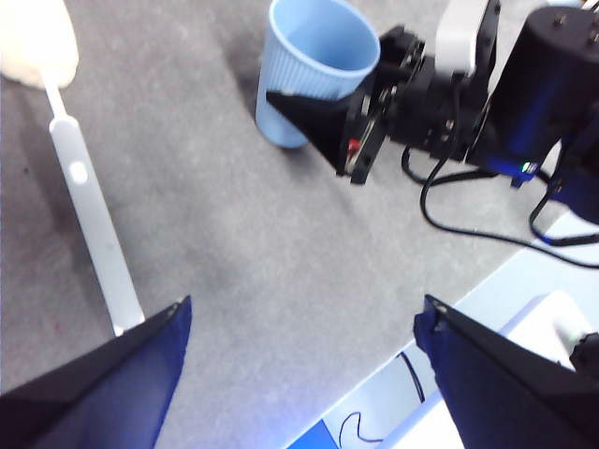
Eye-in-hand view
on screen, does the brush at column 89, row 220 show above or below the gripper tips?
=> above
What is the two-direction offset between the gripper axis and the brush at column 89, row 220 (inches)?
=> left 6.0, then down 1.2
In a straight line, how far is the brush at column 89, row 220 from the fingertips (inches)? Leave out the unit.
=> 9.1
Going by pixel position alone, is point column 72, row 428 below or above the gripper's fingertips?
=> below
